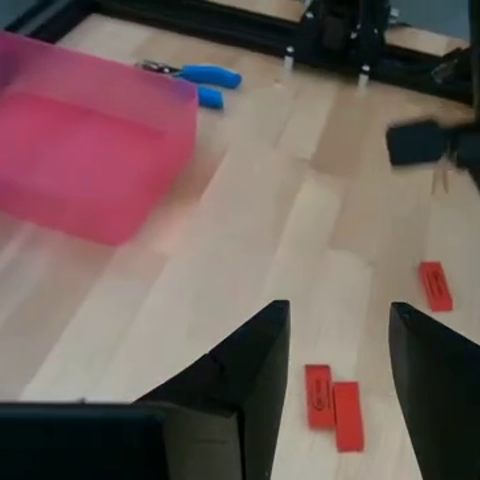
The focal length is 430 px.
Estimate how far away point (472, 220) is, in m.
0.468
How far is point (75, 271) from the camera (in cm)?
38.0
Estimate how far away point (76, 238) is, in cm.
40.1
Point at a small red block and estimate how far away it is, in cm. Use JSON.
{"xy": [348, 402], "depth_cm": 33.2}
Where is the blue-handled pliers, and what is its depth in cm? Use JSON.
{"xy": [206, 74], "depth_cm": 55.1}
